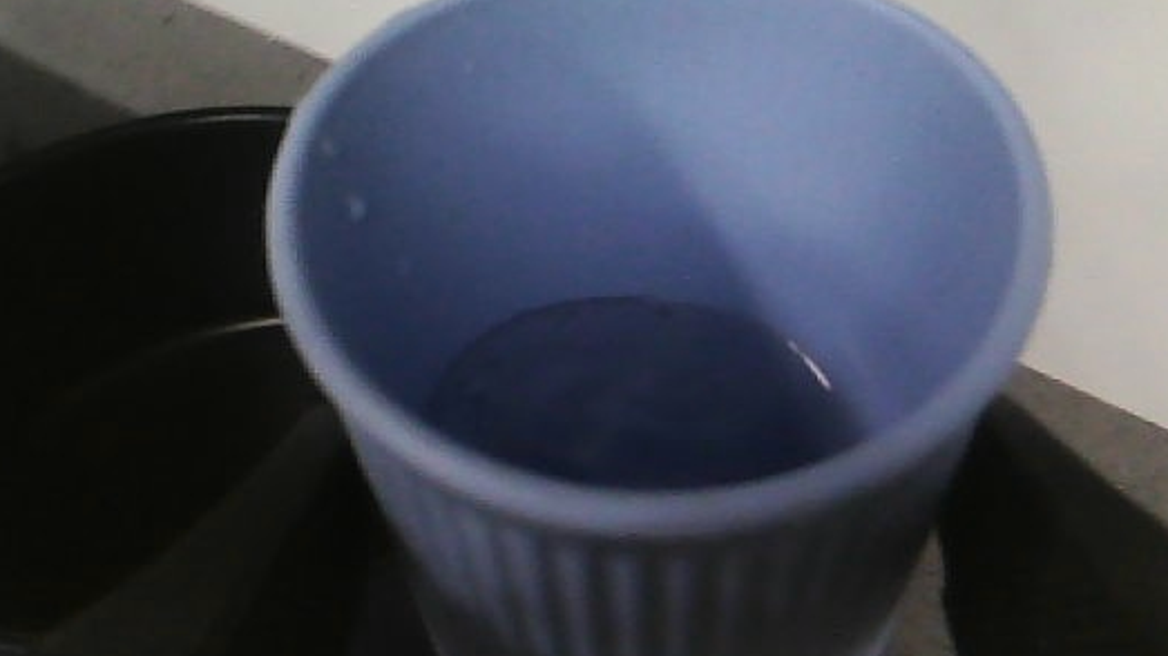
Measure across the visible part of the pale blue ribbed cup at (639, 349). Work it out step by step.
True size ≈ 6.6 cm
Endpoints: (298, 349), (1021, 349)
Size in the image = 1021 - 298 = 723 px
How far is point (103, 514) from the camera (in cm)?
31.7
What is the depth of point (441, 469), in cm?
8.6
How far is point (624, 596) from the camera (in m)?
0.089
